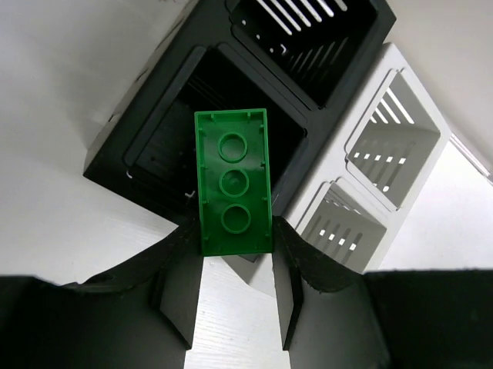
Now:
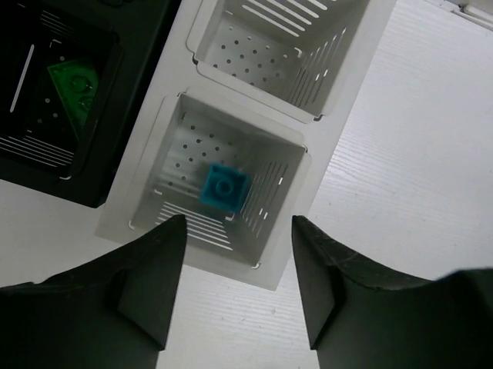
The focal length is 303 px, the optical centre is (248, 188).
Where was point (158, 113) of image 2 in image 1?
[316, 194]
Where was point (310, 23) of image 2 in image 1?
[377, 123]
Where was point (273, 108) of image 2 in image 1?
[378, 199]
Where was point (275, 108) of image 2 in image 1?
[379, 199]
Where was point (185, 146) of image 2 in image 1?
hidden
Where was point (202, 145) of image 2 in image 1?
hidden
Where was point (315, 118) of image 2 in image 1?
[396, 209]
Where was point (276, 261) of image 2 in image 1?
hidden
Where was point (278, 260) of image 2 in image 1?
hidden
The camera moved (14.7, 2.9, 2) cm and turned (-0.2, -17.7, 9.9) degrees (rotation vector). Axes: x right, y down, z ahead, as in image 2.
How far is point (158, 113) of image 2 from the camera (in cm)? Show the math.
Same point in image 1: (316, 194)
Lens distortion: small
With the camera's turn undone = (316, 194) rotated by (0.2, 17.7, -9.9) degrees = (425, 171)
Shift in x = 425 - 158 = 267 px
Pixels from centre = 425 - 248 = 177 px
Depth = (focal length × move right - pixels from centre × move ahead) / shift = (303 × 14.7 - 177 × 2) / 267 = (4454.1 - 354) / 267 = 4100.1 / 267 = 15.4 cm
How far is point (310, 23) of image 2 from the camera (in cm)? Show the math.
Same point in image 1: (377, 123)
Lens distortion: small
With the camera's turn undone = (377, 123) rotated by (0.2, 17.7, -9.9) degrees = (491, 74)
Shift in x = 491 - 310 = 181 px
Pixels from centre = 491 - 248 = 243 px
Depth = (focal length × move right - pixels from centre × move ahead) / shift = (303 × 14.7 - 243 × 2) / 181 = (4454.1 - 486) / 181 = 3968.1 / 181 = 21.9 cm
